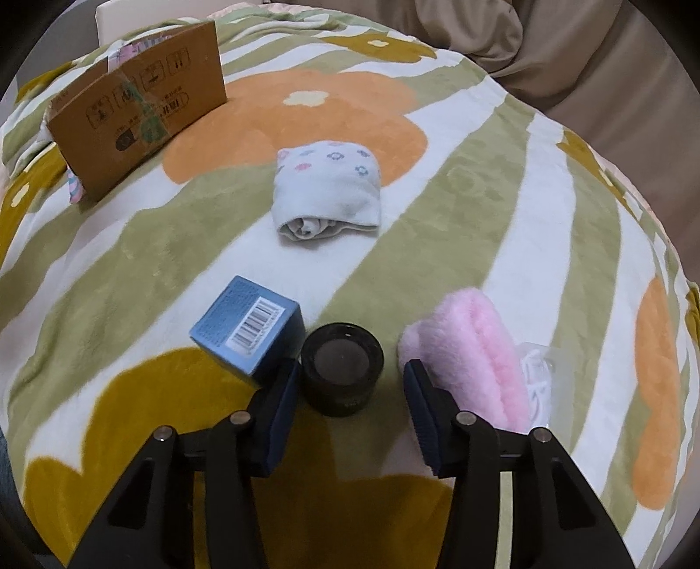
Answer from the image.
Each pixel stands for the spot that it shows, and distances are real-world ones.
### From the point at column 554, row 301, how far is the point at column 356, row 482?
around 0.179 metres

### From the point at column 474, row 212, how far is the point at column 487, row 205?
around 0.017 metres

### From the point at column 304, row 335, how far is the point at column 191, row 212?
around 0.109 metres

